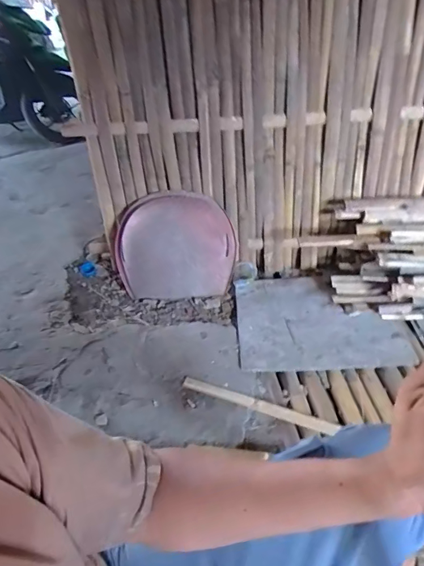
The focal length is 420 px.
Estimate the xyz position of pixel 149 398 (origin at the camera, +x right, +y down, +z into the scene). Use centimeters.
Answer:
(-18.8, 35.0, 126.8)

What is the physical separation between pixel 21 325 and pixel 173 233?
0.641 meters

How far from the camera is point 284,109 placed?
1.447 metres

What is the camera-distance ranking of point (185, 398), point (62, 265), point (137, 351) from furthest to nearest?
point (62, 265) > point (137, 351) > point (185, 398)

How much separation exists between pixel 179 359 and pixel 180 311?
9.95 inches

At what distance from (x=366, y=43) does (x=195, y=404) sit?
1.276 m

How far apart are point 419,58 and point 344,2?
303 mm

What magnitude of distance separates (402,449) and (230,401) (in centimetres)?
95.5

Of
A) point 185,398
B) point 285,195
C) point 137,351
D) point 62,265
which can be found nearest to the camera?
point 185,398

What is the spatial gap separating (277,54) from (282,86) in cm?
10.1

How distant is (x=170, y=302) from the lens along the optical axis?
5.318ft

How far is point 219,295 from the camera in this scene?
1.614 meters

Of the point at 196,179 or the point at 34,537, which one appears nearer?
the point at 34,537

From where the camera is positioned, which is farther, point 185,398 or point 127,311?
point 127,311

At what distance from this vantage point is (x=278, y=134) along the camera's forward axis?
57.62 inches

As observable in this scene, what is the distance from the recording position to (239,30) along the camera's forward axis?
136.3 cm

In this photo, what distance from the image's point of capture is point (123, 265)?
1633mm

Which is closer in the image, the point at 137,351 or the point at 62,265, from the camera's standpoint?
the point at 137,351

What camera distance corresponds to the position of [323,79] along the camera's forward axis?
1.398 meters

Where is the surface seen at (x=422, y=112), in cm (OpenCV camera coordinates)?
(71.5, -58.0, 142.9)

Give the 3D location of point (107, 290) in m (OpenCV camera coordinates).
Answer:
(-0.415, 0.031, 1.674)

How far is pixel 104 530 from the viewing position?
0.386 meters

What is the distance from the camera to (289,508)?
37.0 centimetres
